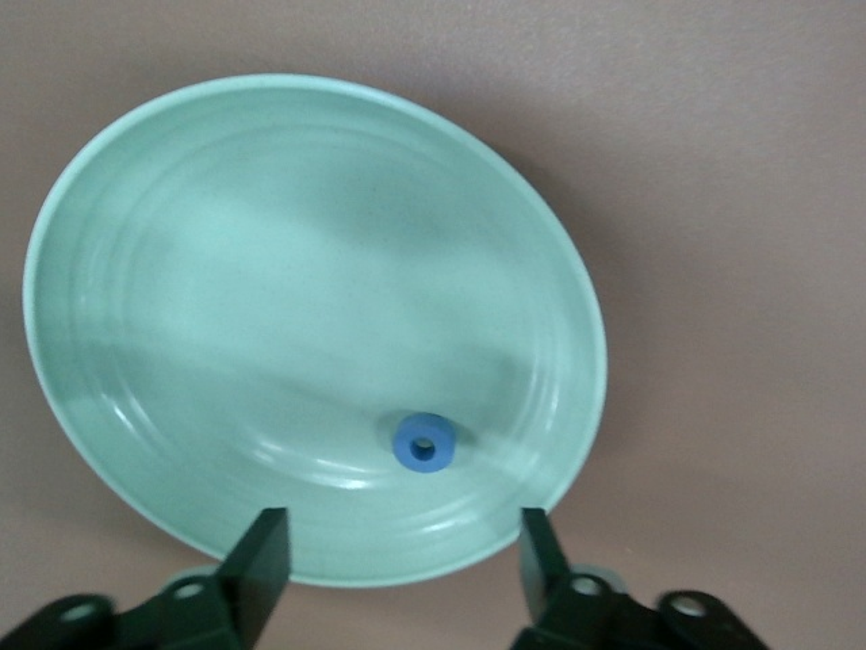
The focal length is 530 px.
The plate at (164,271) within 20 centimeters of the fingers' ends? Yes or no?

yes

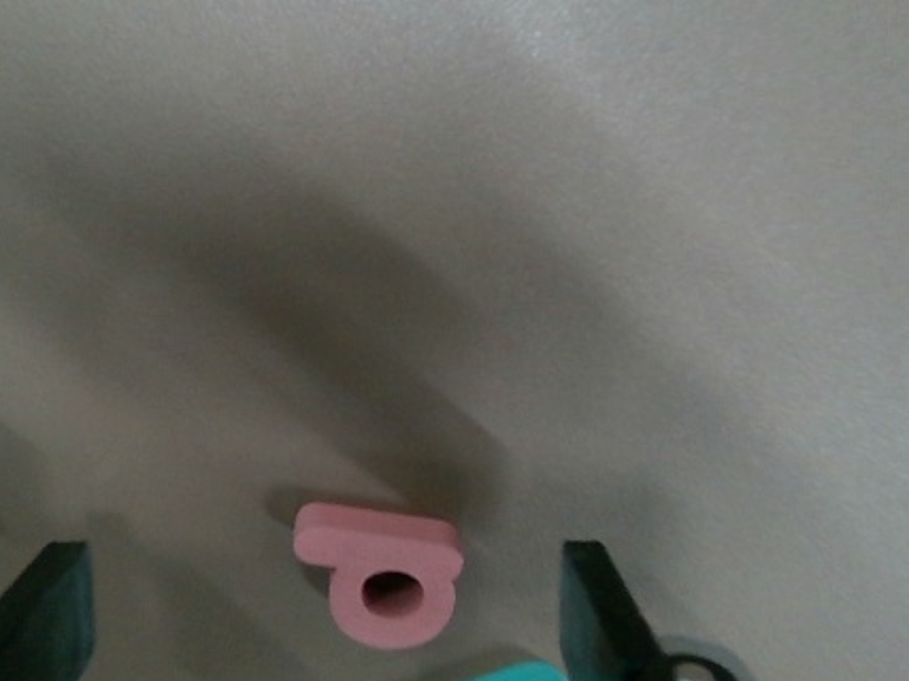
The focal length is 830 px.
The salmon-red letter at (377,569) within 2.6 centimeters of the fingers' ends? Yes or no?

yes

